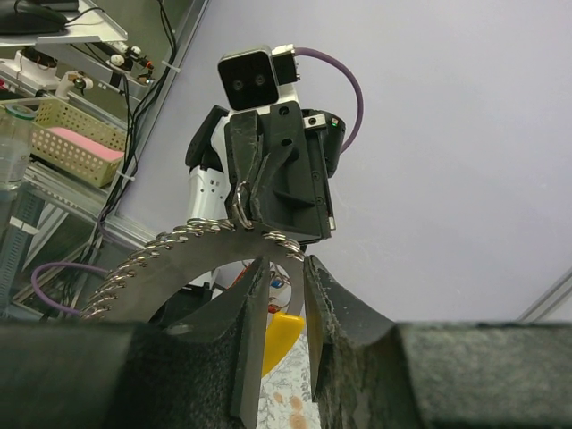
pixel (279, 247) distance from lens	16.7 centimeters
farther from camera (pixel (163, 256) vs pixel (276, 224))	pixel (276, 224)
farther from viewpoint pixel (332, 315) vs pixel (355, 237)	pixel (355, 237)
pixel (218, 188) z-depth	57.7 centimeters
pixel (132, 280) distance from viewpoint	16.1 centimeters
